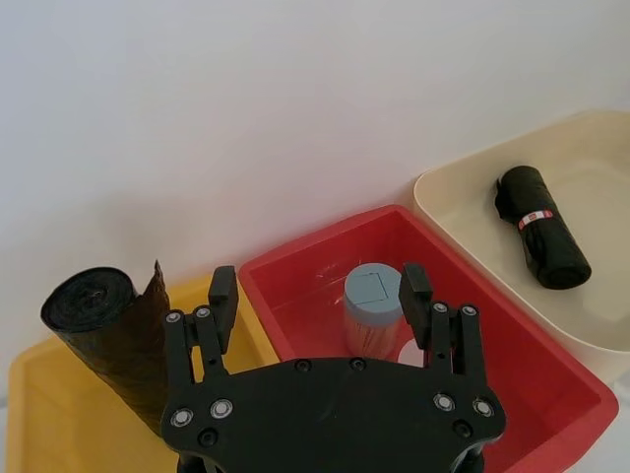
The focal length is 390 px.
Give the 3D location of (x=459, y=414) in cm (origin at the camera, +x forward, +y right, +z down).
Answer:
(10.3, 3.9, 4.7)

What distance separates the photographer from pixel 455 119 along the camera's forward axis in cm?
40.8

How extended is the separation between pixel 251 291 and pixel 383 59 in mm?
226

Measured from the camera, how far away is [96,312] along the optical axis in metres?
0.197

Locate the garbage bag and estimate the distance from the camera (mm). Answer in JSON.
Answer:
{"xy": [540, 239], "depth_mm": 409}

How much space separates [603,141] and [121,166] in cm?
60.1

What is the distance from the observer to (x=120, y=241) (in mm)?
298

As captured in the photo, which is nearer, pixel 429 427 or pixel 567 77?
pixel 429 427

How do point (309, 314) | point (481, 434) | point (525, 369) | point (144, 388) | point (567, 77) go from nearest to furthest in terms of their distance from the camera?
point (481, 434), point (144, 388), point (525, 369), point (309, 314), point (567, 77)

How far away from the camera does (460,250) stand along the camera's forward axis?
34.9 cm

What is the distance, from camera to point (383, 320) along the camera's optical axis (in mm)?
299

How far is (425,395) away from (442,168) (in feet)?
1.203

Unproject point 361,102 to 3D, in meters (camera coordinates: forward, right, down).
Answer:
(0.338, 0.042, -0.118)

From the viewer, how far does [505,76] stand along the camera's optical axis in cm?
40.7

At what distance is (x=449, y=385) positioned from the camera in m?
0.111

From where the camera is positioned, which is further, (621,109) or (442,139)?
(621,109)

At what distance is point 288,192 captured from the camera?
35.7 cm

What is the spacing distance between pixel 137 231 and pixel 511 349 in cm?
31.6
